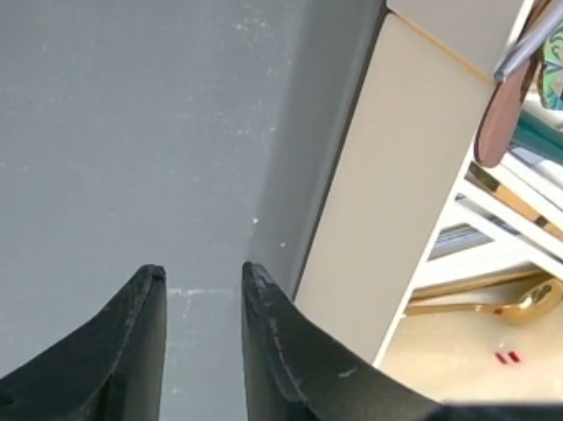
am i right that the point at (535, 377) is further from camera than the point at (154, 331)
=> yes
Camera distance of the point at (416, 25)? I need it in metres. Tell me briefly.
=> Estimated at 0.219 m.
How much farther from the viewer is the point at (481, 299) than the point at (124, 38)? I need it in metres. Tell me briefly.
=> The point at (481, 299) is farther by 0.139 m.
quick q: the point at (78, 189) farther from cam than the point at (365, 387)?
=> yes
